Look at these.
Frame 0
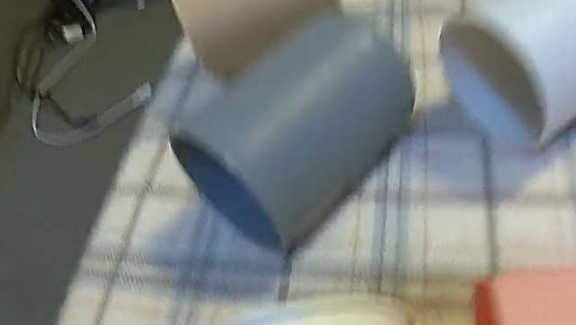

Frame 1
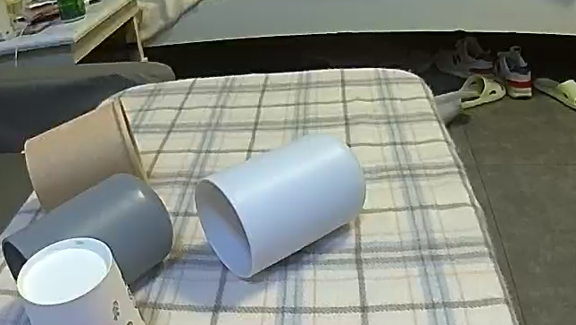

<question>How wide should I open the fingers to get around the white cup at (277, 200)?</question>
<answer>67 mm</answer>
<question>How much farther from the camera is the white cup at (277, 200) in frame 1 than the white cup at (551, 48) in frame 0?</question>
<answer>140 mm</answer>
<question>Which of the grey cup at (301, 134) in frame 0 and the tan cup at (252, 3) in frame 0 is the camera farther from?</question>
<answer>the tan cup</answer>
